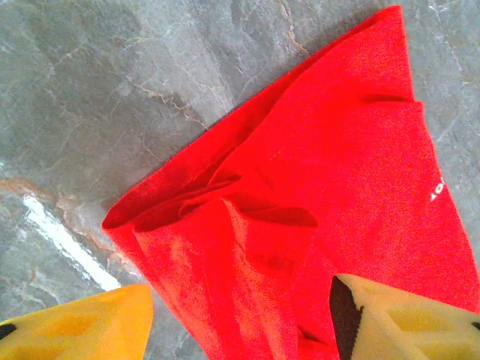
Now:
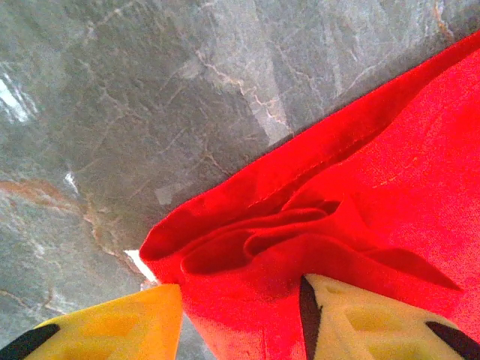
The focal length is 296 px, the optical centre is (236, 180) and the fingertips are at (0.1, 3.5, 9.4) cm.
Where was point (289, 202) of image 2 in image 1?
[212, 179]
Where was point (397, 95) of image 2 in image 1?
[277, 93]
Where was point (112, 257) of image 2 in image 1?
[81, 237]
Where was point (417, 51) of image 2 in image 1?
[285, 63]
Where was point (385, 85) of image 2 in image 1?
[267, 87]
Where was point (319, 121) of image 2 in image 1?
[225, 117]
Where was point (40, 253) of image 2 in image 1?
[23, 237]
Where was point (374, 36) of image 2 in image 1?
[251, 56]
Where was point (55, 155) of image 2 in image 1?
[30, 157]
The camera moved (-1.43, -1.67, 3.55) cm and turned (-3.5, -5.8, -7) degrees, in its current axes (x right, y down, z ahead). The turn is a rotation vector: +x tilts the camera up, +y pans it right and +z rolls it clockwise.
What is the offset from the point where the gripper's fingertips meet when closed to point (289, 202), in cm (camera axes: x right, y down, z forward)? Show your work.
Same point in image 1: (212, 179)
Lens distortion: small
With the camera's turn undone = (212, 179) rotated by (3.5, 5.8, 7) degrees = (243, 160)
Parallax in x = 243 - 289 = -46 px
Pixels from centre = 243 - 236 = 7 px
Depth = (focal length * move right - pixels from centre * move ahead) / parallax = (296 * (-1.43) - 7 * 3.55) / (-46) = (-423.28 - 24.85) / (-46) = -448.13 / (-46) = 9.7 cm
Right of the camera = (x - centre x) * depth / focal length = (289 - 236) * 9.7 / 296 = 1.7 cm
Down from the camera = (y - centre y) * depth / focal length = (202 - 180) * 9.7 / 296 = 0.7 cm
Offset = (right, down, depth) - fingertips = (1.7, 0.7, 9.7) - (0.1, 3.5, 9.4) = (1.6, -2.8, 0.3) cm
Would closing now pinch that exact spot? no
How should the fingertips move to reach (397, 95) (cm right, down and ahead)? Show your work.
Same point in image 1: (277, 93)
Lens distortion: small
With the camera's turn undone = (277, 93) rotated by (3.5, 5.8, 7) degrees = (321, 79)
Parallax in x = 321 - 397 = -76 px
Pixels from centre = 321 - 236 = 85 px
Depth = (focal length * move right - pixels from centre * move ahead) / parallax = (296 * (-1.43) - 85 * 3.55) / (-76) = (-423.28 - 301.75) / (-76) = -725.03 / (-76) = 9.5 cm
Right of the camera = (x - centre x) * depth / focal length = (397 - 236) * 9.5 / 296 = 5.2 cm
Down from the camera = (y - centre y) * depth / focal length = (95 - 180) * 9.5 / 296 = -2.7 cm
Offset = (right, down, depth) - fingertips = (5.2, -2.7, 9.5) - (0.1, 3.5, 9.4) = (5.1, -6.2, 0.1) cm
Would closing now pinch that exact spot? no
